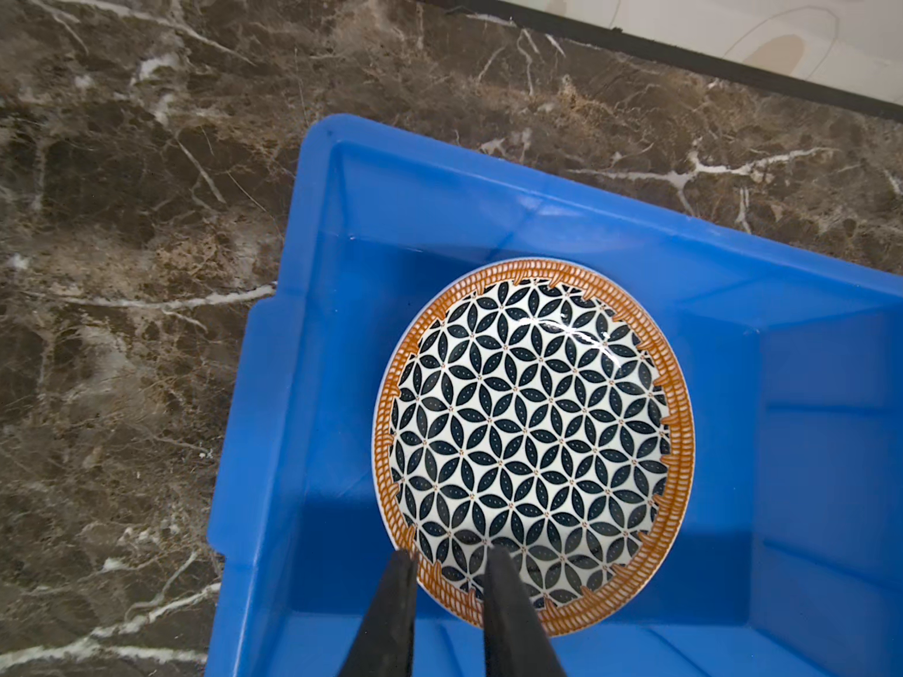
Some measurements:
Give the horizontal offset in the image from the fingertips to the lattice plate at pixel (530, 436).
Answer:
right 5.3cm
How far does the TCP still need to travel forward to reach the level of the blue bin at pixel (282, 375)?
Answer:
roughly 7.0cm
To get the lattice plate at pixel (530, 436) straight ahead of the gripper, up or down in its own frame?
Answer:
down
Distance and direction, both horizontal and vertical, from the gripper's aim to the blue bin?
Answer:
left 6.2cm, then up 1.2cm
